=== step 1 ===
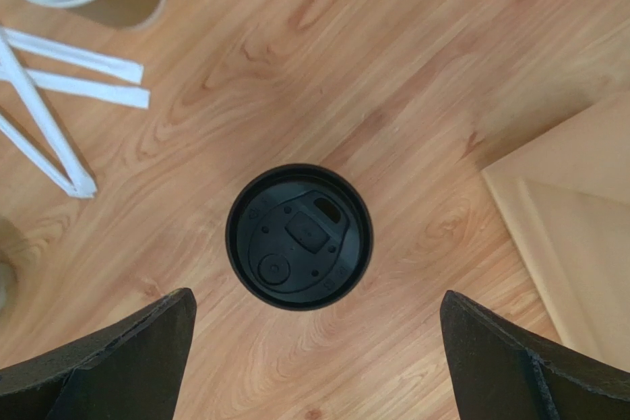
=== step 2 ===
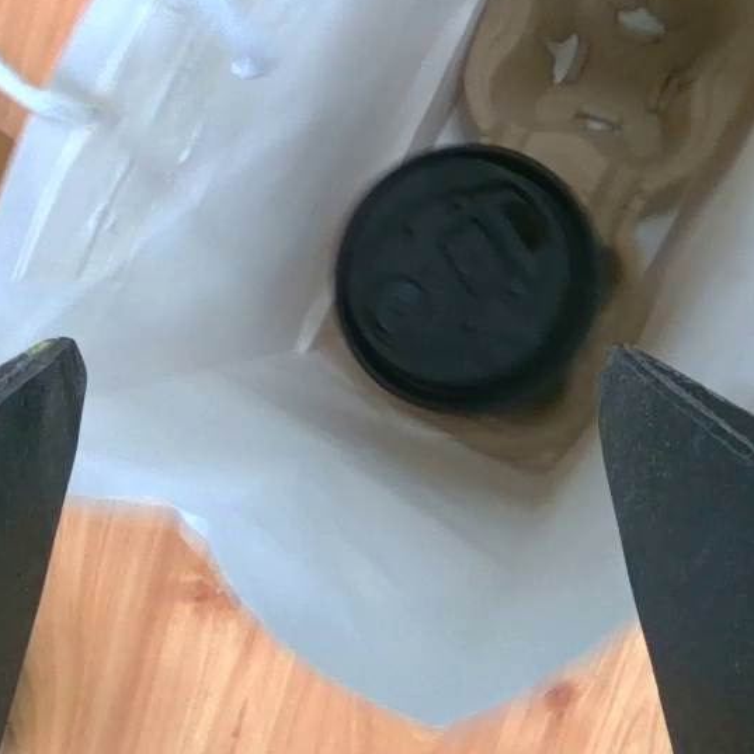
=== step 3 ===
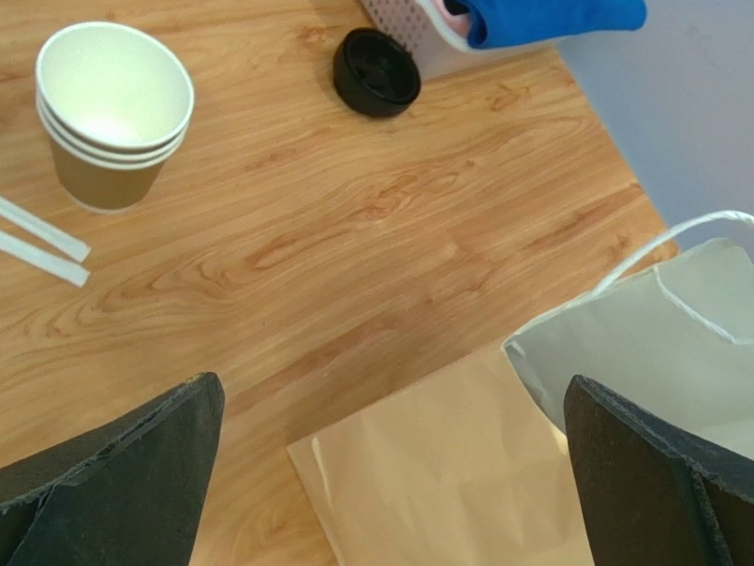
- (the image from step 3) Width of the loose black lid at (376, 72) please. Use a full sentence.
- The physical width of the loose black lid at (376, 72) comes out to 3.5 inches.
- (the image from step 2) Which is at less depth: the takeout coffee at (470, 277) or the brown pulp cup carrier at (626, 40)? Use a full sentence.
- Looking at the takeout coffee at (470, 277) and the brown pulp cup carrier at (626, 40), what sits nearer the lens is the takeout coffee.
